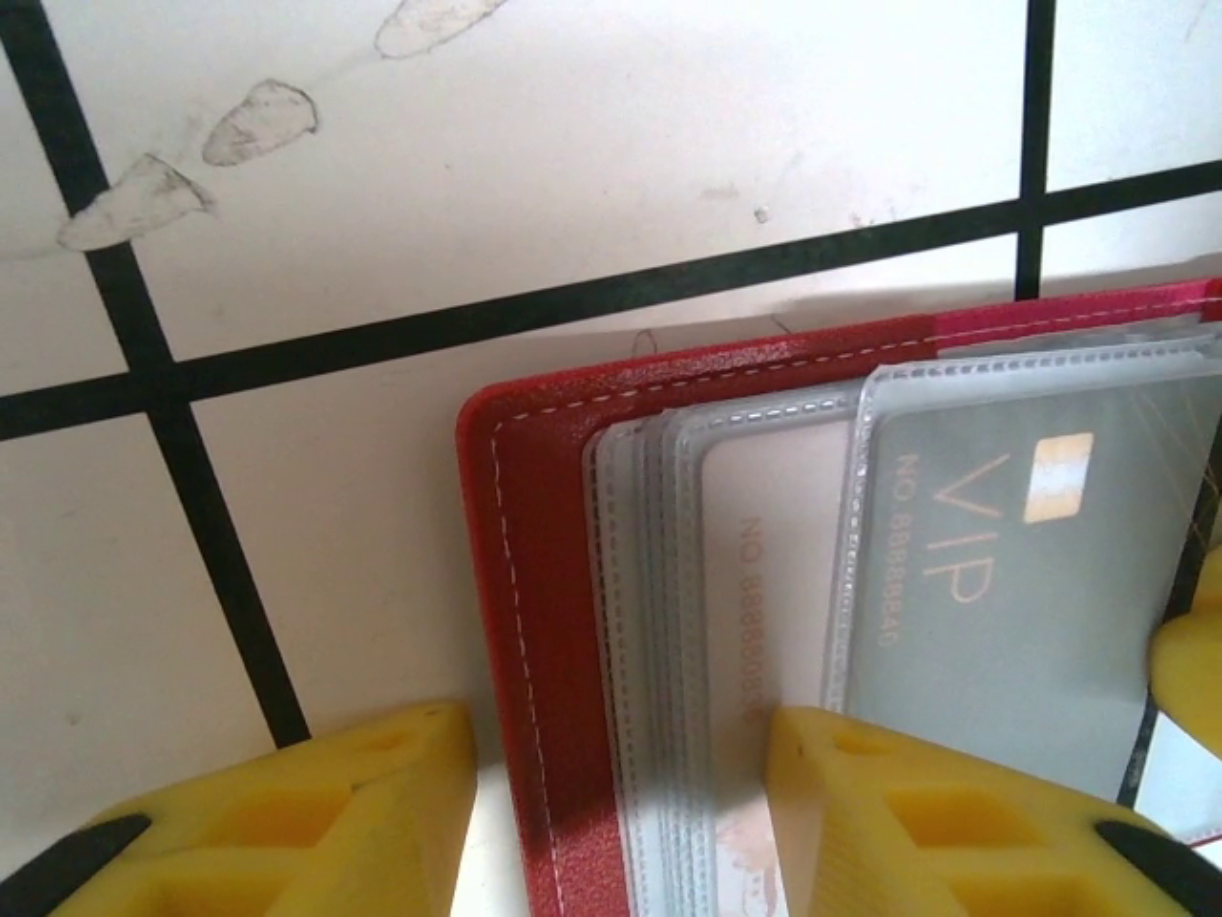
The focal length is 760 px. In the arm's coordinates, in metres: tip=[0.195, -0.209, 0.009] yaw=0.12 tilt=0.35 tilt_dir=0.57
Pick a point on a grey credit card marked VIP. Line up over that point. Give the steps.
Grey credit card marked VIP: pixel (1032, 575)
Going straight down, the gripper lands at: (618, 738)
Offset right in the image ~ 0.054 m
Offset up in the image ~ 0.018 m
Image right, in the arm's axes = (cos(yaw), sin(yaw)) = (cos(0.12), sin(0.12)) = (0.993, 0.120)
Image up, in the arm's axes = (-sin(yaw), cos(yaw)) = (-0.120, 0.993)
Move = offset right * image right + offset up * image up = 0.054 * (0.993, 0.120) + 0.018 * (-0.120, 0.993) = (0.051, 0.024) m
New position = tip + move = (0.195, -0.209) + (0.051, 0.024) = (0.246, -0.185) m
Length of the move = sqrt(0.051**2 + 0.024**2) = 0.056 m
Lined up to begin with (within 0.02 m)? 0.056 >= 0.02, so no
